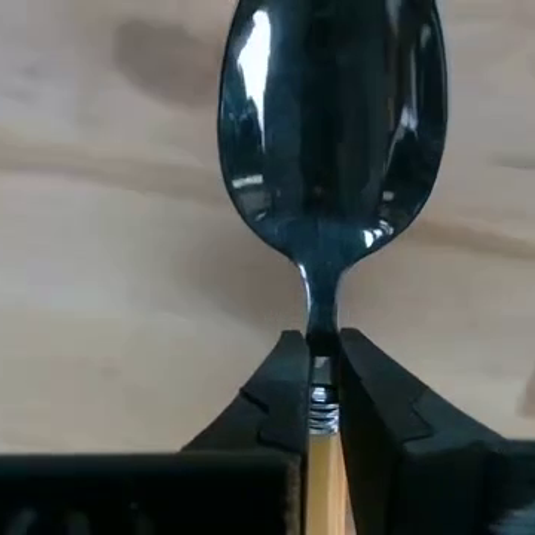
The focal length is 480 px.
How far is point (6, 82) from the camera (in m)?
0.121
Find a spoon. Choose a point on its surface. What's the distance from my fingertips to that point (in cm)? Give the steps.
Where the fingertips would meet: pixel (321, 351), depth ~ 10.9 cm
Spoon: pixel (332, 97), depth ~ 9.5 cm
Forward = object depth - fingertip depth = 9.5 - 10.9 = -1.4 cm
Right of the fingertips ~ 0.1 cm
Down from the fingertips ~ -5.2 cm
Total distance = sqrt(forward**2 + right**2 + down**2) = sqrt((-1.4)**2 + 0.1**2 + (-5.2)**2) = 5.4 cm
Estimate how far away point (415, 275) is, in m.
0.123
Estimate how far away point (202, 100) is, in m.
0.117
